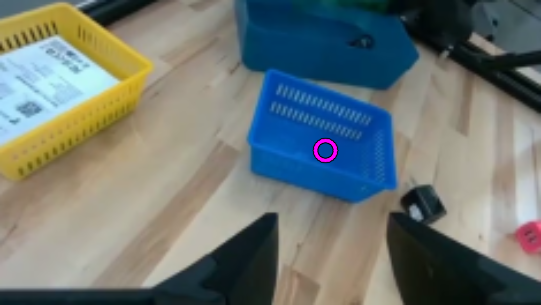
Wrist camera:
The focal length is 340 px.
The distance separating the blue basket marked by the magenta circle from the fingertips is 30 cm.
